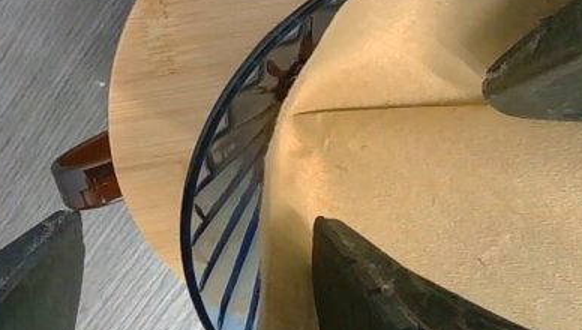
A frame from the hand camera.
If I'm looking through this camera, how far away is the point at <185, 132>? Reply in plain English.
Roughly 160 millimeters from the viewpoint.
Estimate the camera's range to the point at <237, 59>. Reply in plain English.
Depth: 158 millimeters.
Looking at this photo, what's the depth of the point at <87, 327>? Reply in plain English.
The depth is 269 millimeters.
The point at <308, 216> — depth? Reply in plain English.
Roughly 145 millimeters.
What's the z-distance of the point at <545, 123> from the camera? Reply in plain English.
The depth is 144 millimeters.
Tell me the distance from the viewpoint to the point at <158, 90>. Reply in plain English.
Estimated at 155 millimeters.
